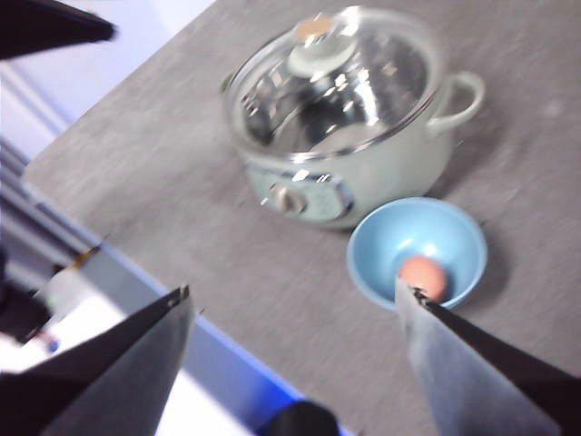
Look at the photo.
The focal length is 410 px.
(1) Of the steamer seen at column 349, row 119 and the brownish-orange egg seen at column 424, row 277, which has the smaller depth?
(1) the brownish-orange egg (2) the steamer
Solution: 1
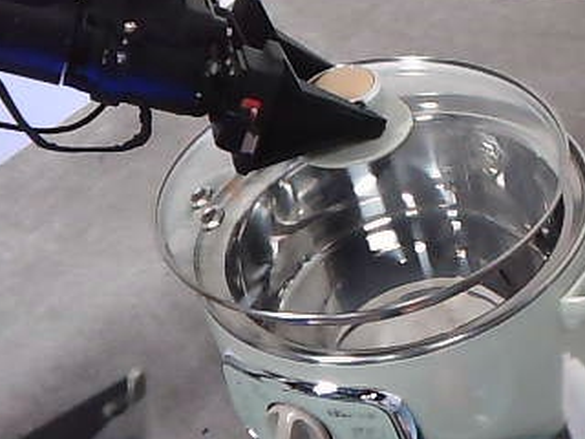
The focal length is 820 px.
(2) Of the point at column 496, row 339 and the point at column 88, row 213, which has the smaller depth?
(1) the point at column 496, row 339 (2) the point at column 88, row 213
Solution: 1
